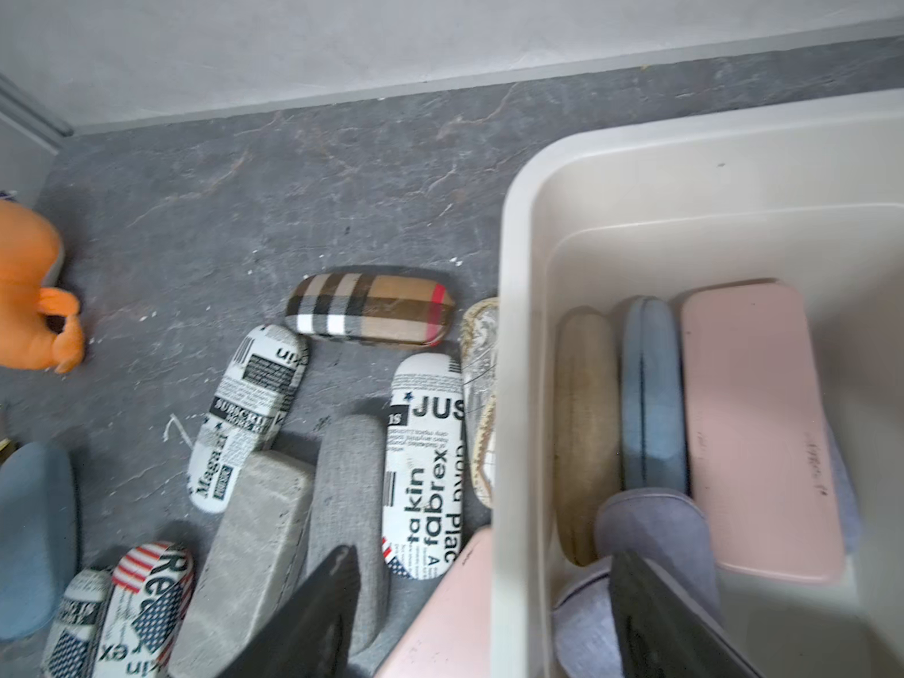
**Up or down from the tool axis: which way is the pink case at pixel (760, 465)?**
Down

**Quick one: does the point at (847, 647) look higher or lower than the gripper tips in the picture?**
Lower

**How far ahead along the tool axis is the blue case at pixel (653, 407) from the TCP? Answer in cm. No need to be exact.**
14 cm

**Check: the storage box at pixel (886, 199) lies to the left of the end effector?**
Nope

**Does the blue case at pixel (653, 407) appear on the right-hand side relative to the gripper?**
Yep

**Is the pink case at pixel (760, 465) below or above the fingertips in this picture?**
Above

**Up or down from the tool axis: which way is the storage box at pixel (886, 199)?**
Up

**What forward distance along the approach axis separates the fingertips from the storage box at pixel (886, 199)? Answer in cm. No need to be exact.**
13 cm

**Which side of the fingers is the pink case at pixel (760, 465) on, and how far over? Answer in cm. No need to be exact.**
Right by 16 cm

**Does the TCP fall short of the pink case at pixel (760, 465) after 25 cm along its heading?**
Nope

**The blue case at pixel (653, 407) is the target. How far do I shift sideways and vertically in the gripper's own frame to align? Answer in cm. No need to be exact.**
Right by 10 cm; down by 5 cm

